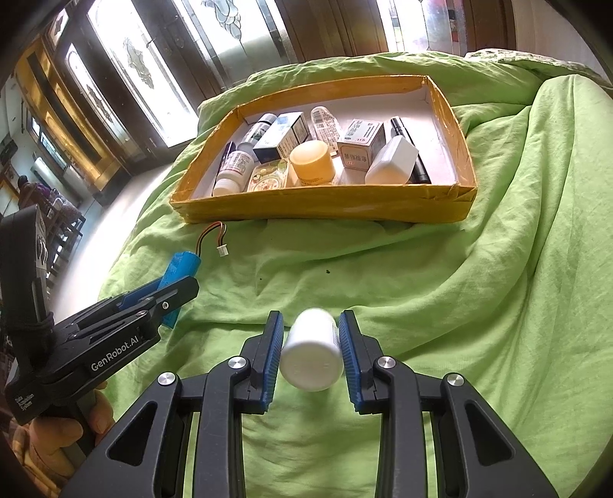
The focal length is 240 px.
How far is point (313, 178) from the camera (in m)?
0.219
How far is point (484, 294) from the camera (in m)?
0.123
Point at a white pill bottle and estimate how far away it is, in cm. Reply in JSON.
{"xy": [311, 349], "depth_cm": 9.8}
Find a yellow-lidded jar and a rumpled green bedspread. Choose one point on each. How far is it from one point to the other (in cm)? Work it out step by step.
Yellow-lidded jar: at (311, 163), depth ≈ 20.3 cm
Rumpled green bedspread: at (479, 307), depth ≈ 12.4 cm
Gap across the image ≈ 16.2 cm
Depth gap = 20.3 − 12.4 = 7.9 cm
Distance = √(gap across the image² + depth gap²) = √(16.2² + 7.9²) = 18.0 cm
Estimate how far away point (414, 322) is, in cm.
13.7
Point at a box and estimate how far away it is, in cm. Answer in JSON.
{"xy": [326, 203], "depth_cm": 18.5}
